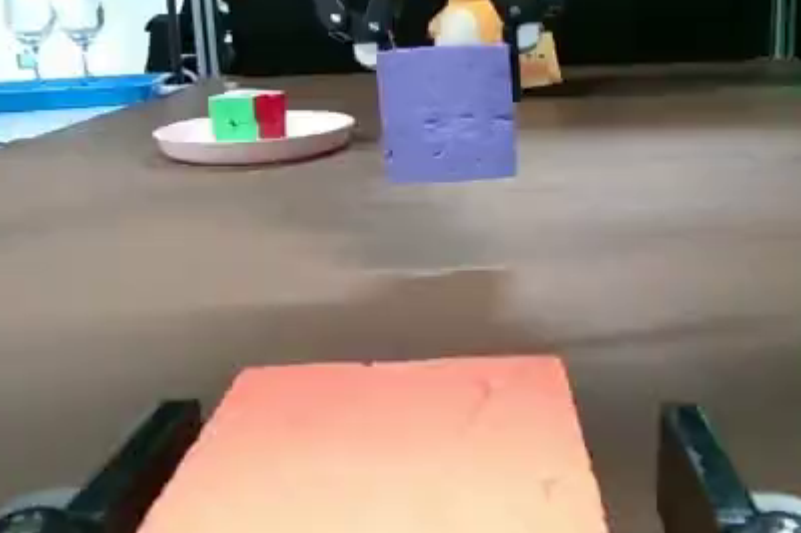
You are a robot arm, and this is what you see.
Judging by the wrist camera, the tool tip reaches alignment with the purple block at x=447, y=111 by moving up.
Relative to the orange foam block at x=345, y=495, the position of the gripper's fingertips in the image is higher.
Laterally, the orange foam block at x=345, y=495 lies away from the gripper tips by 0.4 inches left.
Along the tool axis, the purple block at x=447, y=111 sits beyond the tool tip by 6.7 inches.
